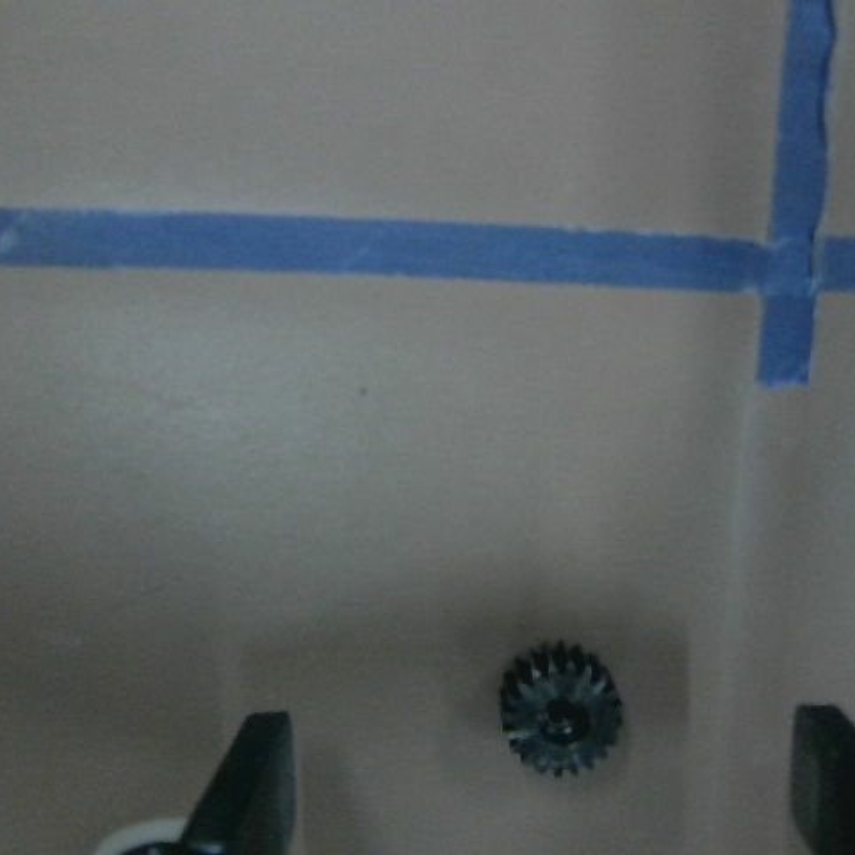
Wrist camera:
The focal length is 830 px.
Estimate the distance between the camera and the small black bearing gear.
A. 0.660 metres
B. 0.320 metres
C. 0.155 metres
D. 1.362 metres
C.

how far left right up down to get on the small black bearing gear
0.004 metres to the right; 0.006 metres up.

